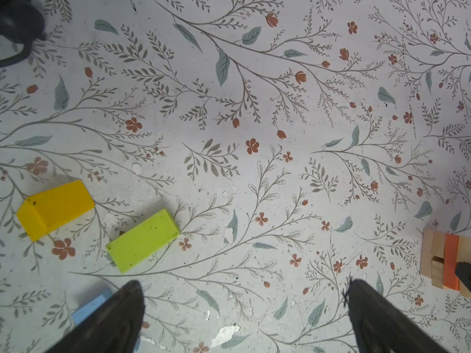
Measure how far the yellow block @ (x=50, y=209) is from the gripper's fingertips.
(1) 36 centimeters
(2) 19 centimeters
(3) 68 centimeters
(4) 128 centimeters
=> 2
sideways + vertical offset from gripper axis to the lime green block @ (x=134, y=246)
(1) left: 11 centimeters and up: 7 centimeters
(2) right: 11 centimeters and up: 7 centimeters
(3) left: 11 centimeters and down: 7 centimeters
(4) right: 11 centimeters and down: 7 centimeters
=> 3
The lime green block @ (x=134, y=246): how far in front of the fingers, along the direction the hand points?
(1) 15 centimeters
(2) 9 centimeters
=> 2
